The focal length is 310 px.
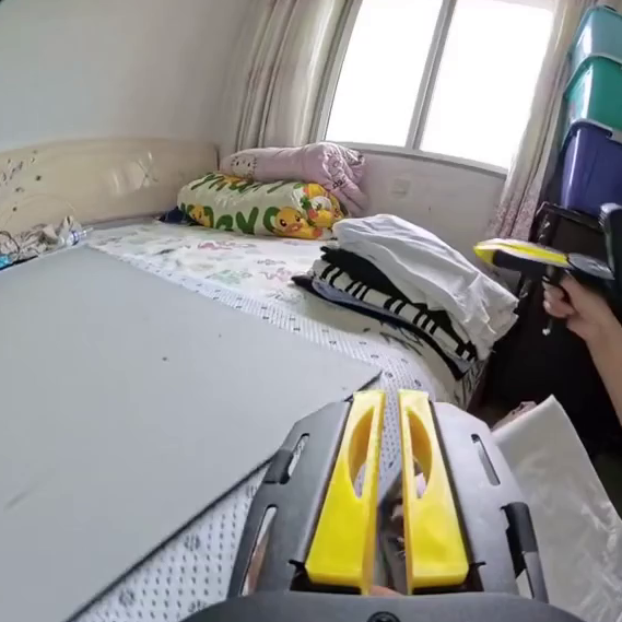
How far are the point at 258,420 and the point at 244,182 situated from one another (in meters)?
2.052

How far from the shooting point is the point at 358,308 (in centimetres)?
69.3

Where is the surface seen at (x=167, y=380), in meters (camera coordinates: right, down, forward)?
(-0.181, 0.077, 0.364)

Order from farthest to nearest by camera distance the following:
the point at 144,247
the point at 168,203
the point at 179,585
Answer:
the point at 168,203
the point at 144,247
the point at 179,585

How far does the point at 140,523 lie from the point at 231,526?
74mm

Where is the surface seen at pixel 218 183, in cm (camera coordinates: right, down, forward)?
(-67.2, -90.1, 210.4)

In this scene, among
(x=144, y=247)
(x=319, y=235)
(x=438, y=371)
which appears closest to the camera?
(x=438, y=371)

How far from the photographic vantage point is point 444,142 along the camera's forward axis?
2017mm

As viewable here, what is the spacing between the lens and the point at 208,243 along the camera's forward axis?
53.92 inches

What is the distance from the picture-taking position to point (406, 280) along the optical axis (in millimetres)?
651

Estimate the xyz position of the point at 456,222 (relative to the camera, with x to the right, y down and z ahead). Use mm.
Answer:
(933, -637, 1901)

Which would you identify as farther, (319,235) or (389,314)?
(319,235)

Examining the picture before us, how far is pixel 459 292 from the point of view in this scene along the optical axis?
0.613 metres

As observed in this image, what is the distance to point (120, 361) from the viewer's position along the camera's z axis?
0.393 metres

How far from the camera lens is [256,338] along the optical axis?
488 mm

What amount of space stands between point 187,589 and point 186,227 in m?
2.137

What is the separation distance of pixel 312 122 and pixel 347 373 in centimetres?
273.4

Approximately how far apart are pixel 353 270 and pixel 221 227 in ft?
4.743

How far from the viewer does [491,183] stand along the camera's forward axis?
171.4cm

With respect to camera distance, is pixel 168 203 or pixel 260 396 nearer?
pixel 260 396

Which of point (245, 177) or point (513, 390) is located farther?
point (245, 177)

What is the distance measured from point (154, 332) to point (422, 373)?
0.434m

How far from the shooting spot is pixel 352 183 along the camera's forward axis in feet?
6.568
